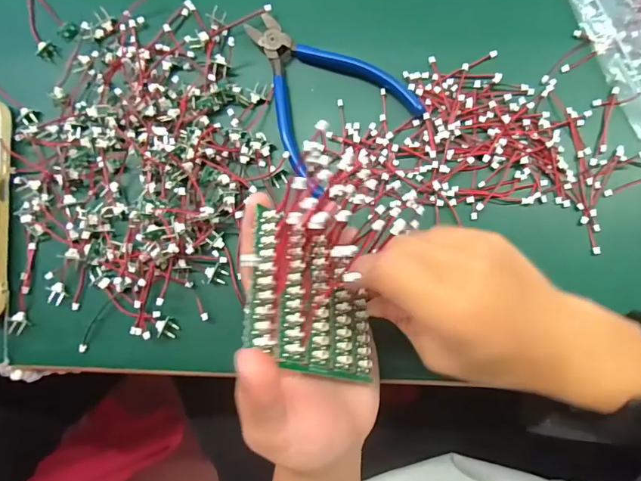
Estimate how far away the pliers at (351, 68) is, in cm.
31.5
